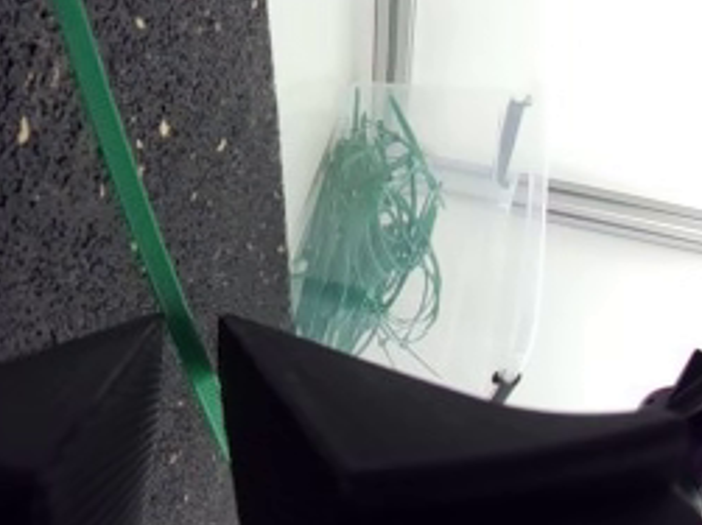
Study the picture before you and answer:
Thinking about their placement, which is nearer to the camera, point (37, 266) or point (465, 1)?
point (37, 266)

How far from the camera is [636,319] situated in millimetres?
755

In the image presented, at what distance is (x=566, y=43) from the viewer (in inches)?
25.67

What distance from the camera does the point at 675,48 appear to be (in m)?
0.619

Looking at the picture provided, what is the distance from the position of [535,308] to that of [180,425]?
0.772ft

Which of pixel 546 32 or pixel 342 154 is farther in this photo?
pixel 546 32

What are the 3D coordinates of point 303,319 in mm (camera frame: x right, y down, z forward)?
(-35, 43, 482)

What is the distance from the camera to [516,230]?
437mm

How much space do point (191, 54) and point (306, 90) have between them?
20.9 cm

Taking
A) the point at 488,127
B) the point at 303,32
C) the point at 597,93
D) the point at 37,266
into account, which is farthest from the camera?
the point at 597,93

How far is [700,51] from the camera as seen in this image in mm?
610

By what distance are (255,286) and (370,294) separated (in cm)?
11.4

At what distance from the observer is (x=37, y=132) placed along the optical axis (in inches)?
4.82

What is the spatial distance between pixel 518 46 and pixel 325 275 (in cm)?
39.7

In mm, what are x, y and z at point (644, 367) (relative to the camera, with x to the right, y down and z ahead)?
(364, 137, 718)

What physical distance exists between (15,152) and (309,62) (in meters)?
0.291

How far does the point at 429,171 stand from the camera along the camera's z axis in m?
0.490

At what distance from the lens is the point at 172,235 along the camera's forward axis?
0.210 m

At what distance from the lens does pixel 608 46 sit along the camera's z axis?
2.102ft

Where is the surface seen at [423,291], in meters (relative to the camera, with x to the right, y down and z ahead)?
(0.049, 0.020, 0.424)

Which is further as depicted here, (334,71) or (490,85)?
(490,85)

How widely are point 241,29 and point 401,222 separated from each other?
0.830 ft

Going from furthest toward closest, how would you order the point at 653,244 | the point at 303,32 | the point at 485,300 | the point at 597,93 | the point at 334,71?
the point at 653,244, the point at 597,93, the point at 334,71, the point at 485,300, the point at 303,32
